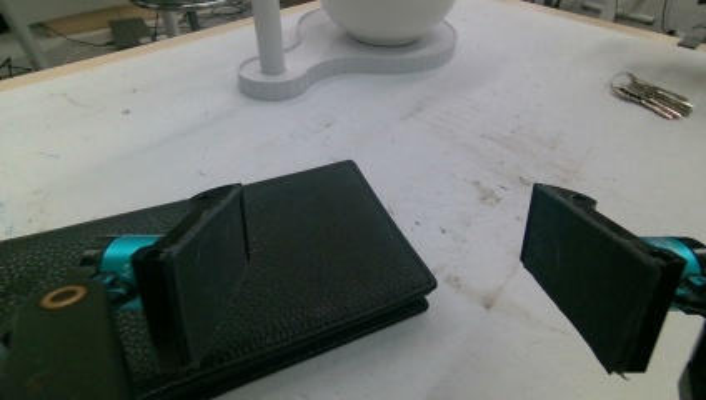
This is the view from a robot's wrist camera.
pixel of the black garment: Not in this picture.
the spot at x=54, y=72 distance to camera: 311 mm.
depth of the black wallet at x=333, y=250: 162 mm.
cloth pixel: Not in view.
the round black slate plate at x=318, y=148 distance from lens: Not in the image.
